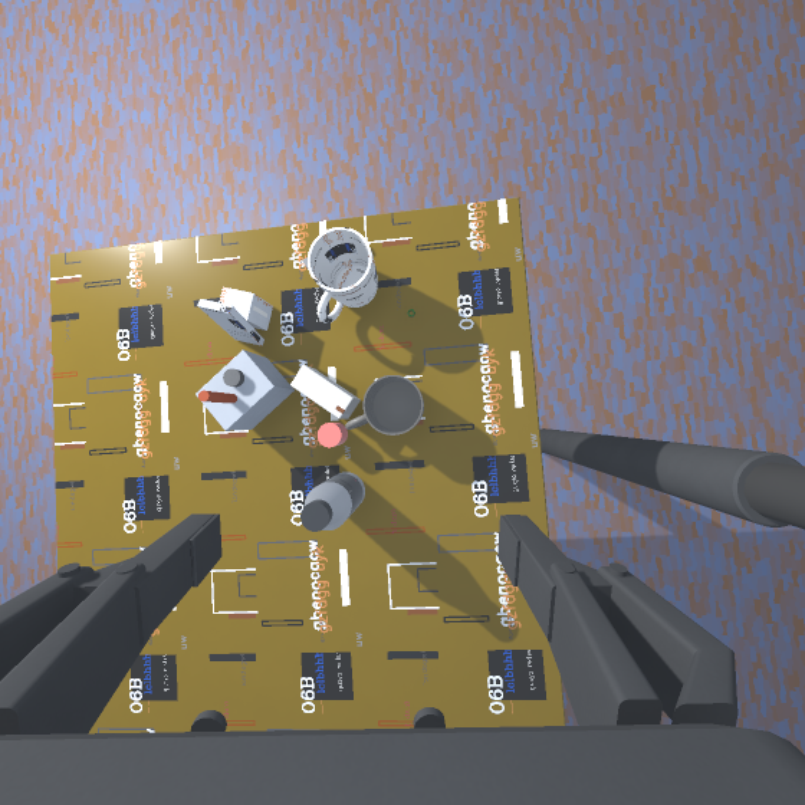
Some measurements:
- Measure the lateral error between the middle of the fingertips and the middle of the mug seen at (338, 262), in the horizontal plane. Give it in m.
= 0.247
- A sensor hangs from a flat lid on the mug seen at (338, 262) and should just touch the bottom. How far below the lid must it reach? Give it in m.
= 0.085
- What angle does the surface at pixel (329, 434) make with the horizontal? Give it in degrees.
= 0
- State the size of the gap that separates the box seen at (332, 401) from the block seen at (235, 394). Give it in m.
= 0.013
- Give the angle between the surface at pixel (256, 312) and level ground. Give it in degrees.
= 89
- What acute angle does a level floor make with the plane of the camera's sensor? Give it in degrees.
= 6
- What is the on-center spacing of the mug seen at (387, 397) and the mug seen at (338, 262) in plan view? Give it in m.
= 0.181
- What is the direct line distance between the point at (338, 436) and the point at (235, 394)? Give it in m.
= 0.138
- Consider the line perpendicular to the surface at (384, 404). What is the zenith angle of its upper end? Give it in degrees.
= 0
